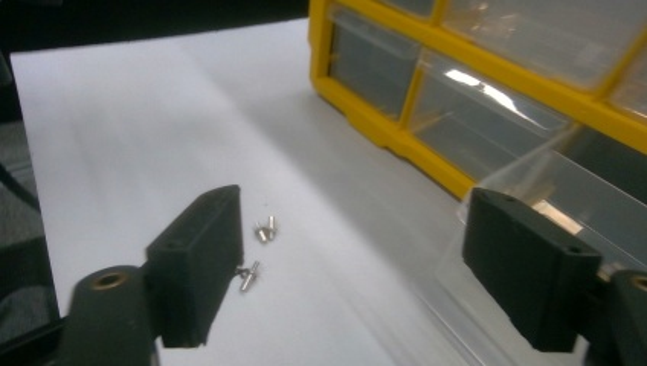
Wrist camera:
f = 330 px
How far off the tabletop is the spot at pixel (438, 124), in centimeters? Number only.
4.7
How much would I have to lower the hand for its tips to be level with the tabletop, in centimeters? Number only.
12.0
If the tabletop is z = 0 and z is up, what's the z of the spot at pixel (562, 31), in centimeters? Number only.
14.4
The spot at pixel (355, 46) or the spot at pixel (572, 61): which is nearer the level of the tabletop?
spot at pixel (355, 46)
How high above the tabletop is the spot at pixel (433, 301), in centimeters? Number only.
0.0
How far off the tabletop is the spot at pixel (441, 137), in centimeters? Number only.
3.8
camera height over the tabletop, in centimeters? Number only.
20.2
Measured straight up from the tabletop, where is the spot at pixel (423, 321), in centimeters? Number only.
0.0
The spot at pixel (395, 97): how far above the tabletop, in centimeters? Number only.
4.8
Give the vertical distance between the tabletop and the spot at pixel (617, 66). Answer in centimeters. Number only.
14.0
